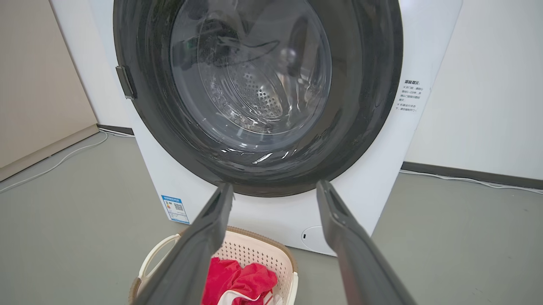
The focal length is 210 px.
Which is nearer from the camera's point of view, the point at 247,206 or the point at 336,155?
the point at 336,155

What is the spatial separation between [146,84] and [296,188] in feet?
1.201

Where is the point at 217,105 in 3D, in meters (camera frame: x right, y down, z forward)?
(-0.114, -0.103, 0.442)

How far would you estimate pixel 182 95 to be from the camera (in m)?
0.426

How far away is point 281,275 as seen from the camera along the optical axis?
47.6 centimetres

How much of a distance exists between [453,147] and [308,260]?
0.729 metres

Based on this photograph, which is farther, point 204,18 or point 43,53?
point 43,53

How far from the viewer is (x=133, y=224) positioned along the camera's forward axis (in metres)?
0.700

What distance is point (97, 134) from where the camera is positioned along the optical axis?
1277mm

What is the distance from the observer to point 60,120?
1.012 meters

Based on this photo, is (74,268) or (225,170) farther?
(74,268)

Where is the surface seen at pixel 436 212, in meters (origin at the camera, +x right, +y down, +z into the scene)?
(0.568, 0.200, 0.700)

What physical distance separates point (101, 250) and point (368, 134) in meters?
0.805

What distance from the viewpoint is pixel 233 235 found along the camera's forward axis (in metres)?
0.500

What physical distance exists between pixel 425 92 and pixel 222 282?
0.569 m

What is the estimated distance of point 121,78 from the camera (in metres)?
0.389

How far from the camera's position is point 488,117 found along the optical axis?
70.7cm
